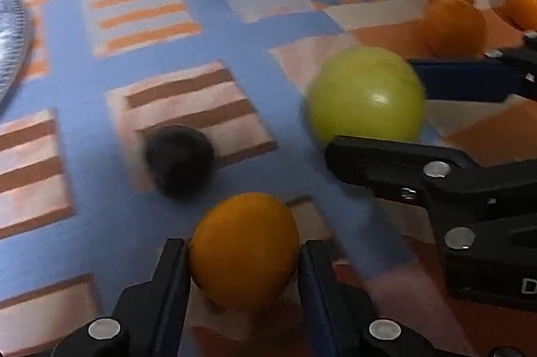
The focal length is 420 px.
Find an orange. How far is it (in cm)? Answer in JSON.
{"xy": [246, 243], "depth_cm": 11.1}
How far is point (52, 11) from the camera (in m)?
0.232
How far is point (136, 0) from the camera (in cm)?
24.0
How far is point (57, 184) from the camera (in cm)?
15.5
